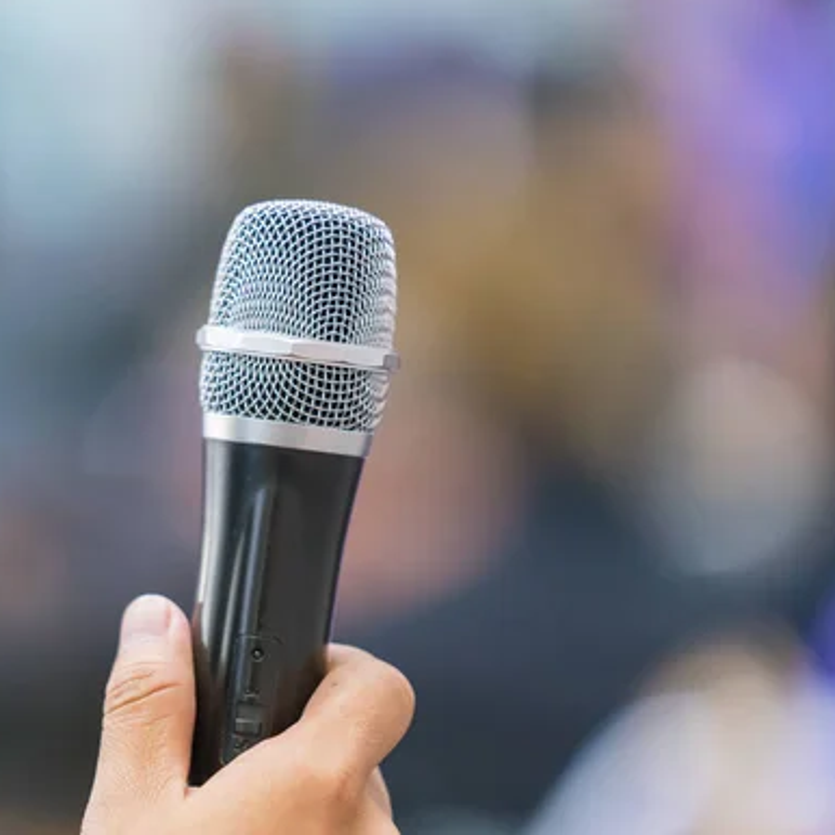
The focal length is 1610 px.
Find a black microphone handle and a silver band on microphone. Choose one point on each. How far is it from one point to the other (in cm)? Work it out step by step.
Black microphone handle: at (264, 591), depth ≈ 41.6 cm
Silver band on microphone: at (297, 349), depth ≈ 40.6 cm
Offset in the image plane ≈ 6.3 cm
Depth offset = 41.6 - 40.6 = 1.0 cm
Distance = √(offset in the image plane² + depth offset²) = √(6.3² + 1.0²) = 6.4 cm
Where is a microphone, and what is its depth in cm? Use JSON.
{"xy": [282, 457], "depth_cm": 41.0}
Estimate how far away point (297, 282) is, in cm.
41.4
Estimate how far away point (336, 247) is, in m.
0.419
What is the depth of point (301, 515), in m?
0.414
